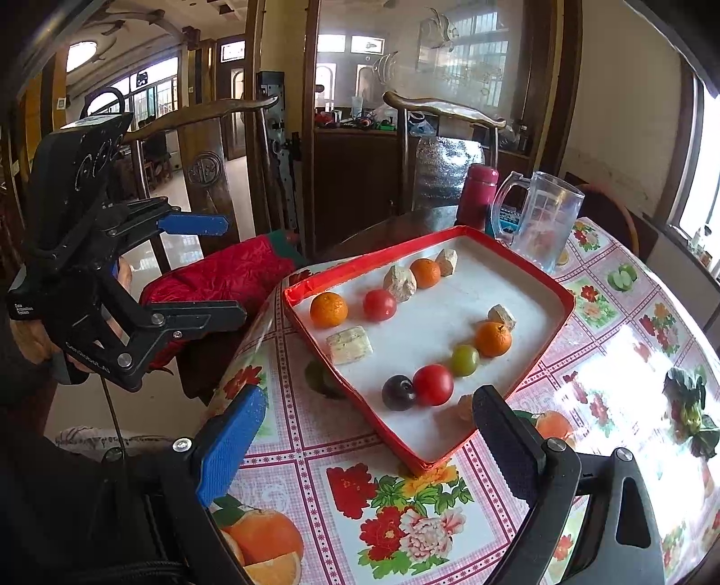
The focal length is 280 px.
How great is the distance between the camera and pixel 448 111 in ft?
2.063

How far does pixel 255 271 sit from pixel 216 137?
1.282ft

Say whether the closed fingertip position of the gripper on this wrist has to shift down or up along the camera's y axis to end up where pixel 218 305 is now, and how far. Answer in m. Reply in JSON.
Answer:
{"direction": "up", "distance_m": 0.038}

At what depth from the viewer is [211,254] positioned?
70.4cm

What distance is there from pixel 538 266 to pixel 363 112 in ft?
4.115

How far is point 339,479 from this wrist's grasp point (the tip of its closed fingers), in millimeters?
92

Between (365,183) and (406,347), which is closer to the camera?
(406,347)

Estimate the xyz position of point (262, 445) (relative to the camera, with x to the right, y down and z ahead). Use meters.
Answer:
(-0.078, 0.101, 0.178)

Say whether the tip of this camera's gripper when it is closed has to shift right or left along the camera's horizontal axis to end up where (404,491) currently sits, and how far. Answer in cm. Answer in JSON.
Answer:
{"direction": "right", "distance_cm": 2.5}

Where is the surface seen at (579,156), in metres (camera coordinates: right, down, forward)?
(1.387, -0.998, 1.194)

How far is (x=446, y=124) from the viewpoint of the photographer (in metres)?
0.663

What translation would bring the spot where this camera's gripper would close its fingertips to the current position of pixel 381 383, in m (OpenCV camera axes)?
(0.011, 0.025, 0.097)

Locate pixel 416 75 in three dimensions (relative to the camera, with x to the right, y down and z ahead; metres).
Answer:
(0.256, -1.214, 1.042)

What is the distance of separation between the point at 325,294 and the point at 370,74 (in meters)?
1.430

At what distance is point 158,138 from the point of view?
2.495 meters

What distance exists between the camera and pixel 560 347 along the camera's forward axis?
10.50 inches

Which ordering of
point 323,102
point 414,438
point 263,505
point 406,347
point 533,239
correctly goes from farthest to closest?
point 323,102, point 533,239, point 406,347, point 414,438, point 263,505

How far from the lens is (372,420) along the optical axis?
184 millimetres

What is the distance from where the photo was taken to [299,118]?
3.139 feet

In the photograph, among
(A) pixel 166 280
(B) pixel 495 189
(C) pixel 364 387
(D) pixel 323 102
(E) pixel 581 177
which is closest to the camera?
(C) pixel 364 387

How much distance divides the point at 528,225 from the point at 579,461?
0.358 m

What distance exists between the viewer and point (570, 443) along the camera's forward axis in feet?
0.592

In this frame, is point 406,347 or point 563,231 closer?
point 406,347

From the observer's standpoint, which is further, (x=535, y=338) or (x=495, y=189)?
(x=495, y=189)

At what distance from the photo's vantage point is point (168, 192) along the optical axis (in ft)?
8.626

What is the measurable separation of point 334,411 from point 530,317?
0.253 m

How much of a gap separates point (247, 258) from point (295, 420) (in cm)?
58.3
